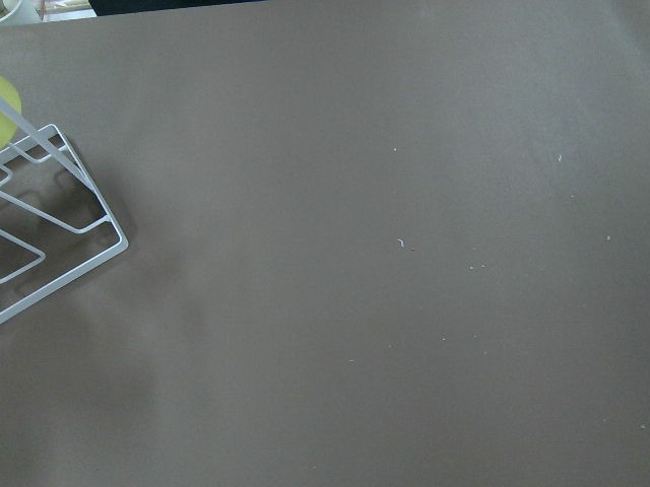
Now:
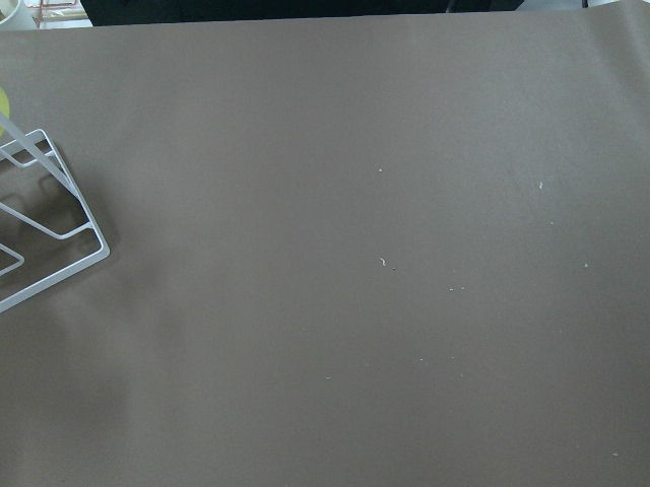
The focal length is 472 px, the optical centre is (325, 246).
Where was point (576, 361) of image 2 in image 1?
[601, 335]
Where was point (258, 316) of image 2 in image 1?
[279, 301]
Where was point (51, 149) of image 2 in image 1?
[64, 144]
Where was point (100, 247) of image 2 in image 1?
[118, 239]
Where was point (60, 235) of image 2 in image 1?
[78, 230]
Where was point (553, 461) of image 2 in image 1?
[580, 435]
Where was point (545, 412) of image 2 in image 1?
[571, 387]
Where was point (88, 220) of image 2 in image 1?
[106, 213]
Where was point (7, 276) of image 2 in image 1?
[29, 272]
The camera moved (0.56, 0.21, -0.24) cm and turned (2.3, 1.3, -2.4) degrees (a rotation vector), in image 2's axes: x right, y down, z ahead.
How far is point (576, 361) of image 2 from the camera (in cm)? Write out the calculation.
In image 1: (601, 335)
Lens distortion: small
Without the rotation = (601, 335) rotated by (-2.3, -1.3, 2.4) degrees = (585, 365)
Disparity in x = 585 - 576 = 9 px, too small to triangulate
Estimated depth ≈ 37.9 cm
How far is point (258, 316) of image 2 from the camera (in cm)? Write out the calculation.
In image 1: (279, 301)
Lens distortion: small
Without the rotation = (279, 301) rotated by (-2.3, -1.3, 2.4) degrees = (265, 318)
Disparity in x = 265 - 258 = 7 px, too small to triangulate
Estimated depth ≈ 37.7 cm
